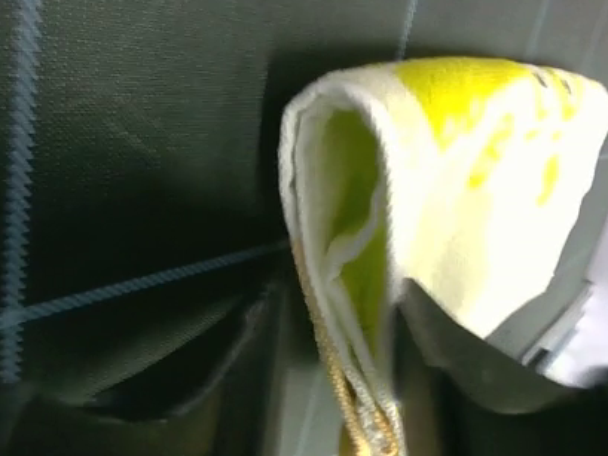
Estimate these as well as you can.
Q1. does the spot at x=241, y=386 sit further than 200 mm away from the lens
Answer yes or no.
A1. no

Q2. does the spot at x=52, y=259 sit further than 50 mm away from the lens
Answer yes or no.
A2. yes

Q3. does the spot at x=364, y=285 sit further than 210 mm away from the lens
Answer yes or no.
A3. no

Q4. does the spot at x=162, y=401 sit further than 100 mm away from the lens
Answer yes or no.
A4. no

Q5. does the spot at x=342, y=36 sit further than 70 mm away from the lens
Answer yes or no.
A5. yes

